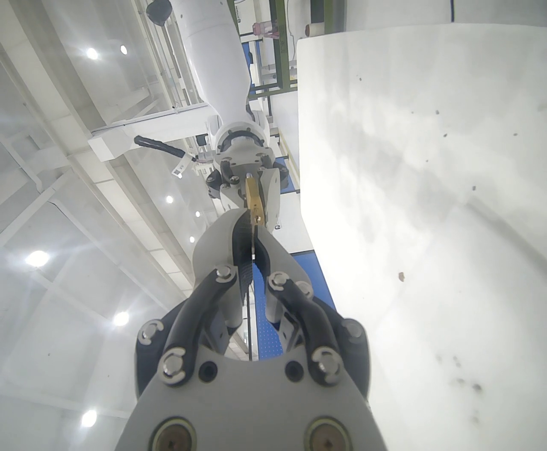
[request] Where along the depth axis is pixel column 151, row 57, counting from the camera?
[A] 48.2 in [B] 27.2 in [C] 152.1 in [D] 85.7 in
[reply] C
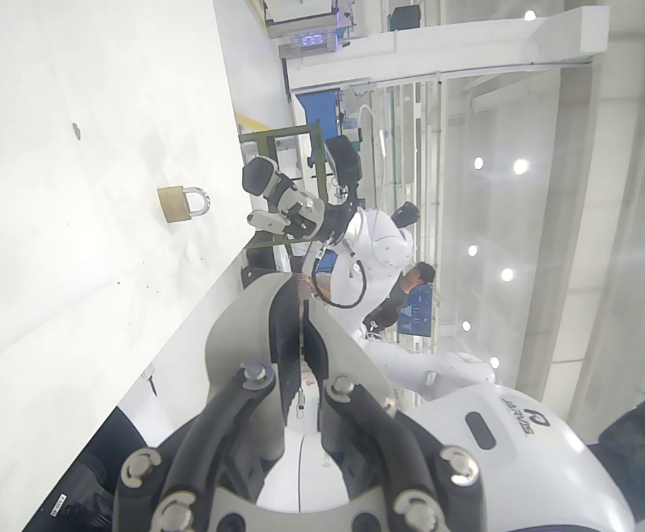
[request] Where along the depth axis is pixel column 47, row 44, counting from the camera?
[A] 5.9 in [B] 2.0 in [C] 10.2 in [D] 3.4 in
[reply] C
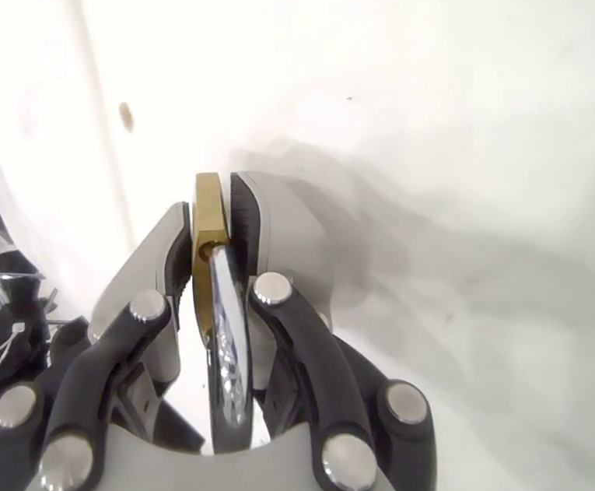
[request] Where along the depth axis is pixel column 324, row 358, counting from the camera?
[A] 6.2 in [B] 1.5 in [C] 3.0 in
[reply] C
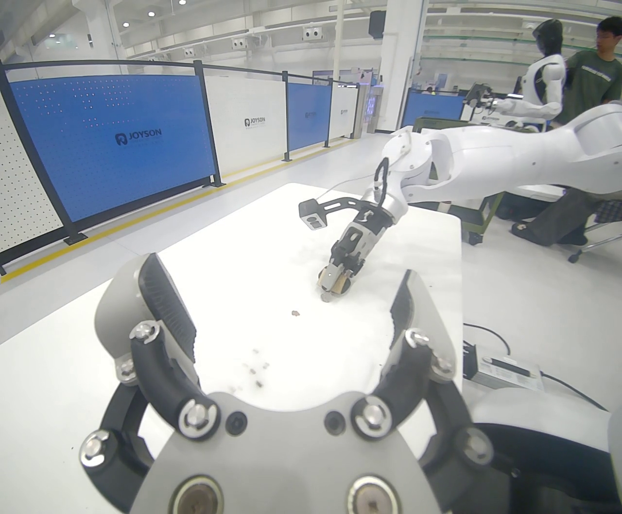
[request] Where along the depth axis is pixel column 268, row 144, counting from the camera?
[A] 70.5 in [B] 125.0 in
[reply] B
